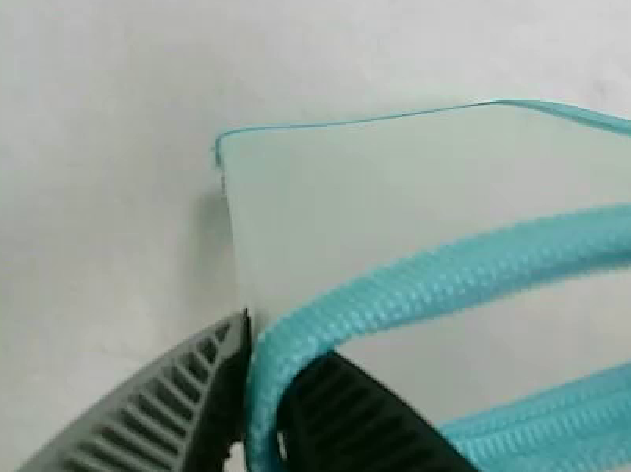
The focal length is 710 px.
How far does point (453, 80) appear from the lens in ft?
1.007

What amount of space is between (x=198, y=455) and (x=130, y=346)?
228 millimetres

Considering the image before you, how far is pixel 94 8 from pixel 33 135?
0.223 ft

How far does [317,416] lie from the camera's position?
10.9 centimetres

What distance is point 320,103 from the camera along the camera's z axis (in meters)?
0.313

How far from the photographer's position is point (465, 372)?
0.990 ft

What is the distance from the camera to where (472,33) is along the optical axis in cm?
30.5

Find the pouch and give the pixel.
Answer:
(415, 200)

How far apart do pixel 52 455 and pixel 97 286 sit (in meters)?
0.239

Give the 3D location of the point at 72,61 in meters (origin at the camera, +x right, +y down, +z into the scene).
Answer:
(-0.117, -0.084, 0.333)

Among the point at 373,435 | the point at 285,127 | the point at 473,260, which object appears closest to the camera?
the point at 373,435

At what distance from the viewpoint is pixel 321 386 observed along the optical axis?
0.115m

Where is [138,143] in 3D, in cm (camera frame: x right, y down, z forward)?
(-8.3, -4.3, 32.5)

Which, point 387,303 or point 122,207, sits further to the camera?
point 122,207

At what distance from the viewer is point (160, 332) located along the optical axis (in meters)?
0.318

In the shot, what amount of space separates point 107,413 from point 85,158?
0.247 metres

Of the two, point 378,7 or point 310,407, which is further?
point 378,7

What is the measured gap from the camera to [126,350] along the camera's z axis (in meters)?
0.319
